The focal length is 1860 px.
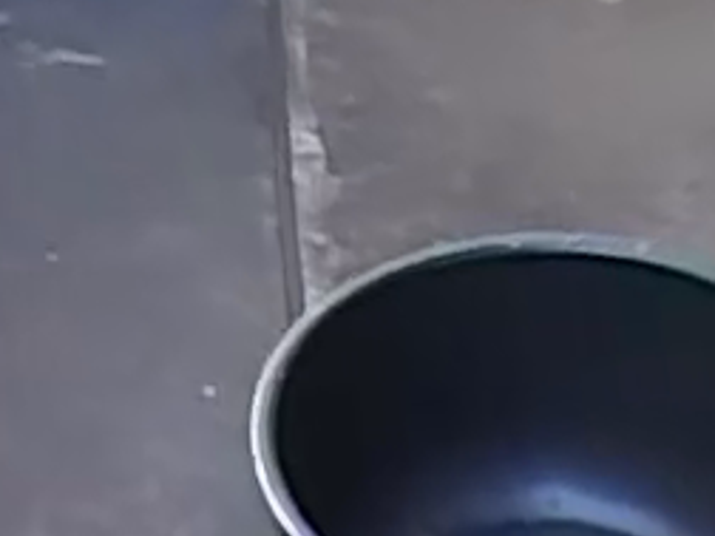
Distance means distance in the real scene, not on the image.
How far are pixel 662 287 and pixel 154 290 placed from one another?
53.7 centimetres

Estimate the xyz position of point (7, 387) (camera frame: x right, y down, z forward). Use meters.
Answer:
(-0.226, 0.077, 1.199)

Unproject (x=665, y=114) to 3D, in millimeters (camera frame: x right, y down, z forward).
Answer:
(188, -93, 1144)

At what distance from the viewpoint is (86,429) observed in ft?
3.765

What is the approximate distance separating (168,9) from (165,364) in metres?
0.357

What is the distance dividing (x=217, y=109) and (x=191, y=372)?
288mm

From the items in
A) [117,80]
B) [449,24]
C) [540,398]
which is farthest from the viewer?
[117,80]

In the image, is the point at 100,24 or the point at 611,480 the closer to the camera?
the point at 611,480

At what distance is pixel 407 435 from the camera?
0.815 metres

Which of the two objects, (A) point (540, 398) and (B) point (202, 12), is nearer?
(A) point (540, 398)

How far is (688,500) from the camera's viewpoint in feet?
2.627

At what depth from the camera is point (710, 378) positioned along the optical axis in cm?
76.8

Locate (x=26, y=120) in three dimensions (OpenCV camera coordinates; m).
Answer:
(-0.250, -0.112, 1.415)

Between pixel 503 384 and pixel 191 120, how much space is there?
0.635 meters

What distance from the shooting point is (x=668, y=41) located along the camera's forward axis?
1172 mm

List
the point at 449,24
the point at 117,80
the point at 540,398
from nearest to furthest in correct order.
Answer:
the point at 540,398 < the point at 449,24 < the point at 117,80

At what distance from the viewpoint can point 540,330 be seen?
2.558 feet

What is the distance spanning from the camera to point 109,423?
3.719 feet

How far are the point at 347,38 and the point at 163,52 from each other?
0.913 feet

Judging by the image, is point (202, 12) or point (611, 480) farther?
point (202, 12)

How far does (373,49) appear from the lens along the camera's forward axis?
1165mm

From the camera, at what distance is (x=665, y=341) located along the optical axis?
76.7 cm

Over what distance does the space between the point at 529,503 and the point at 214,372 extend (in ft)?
1.211
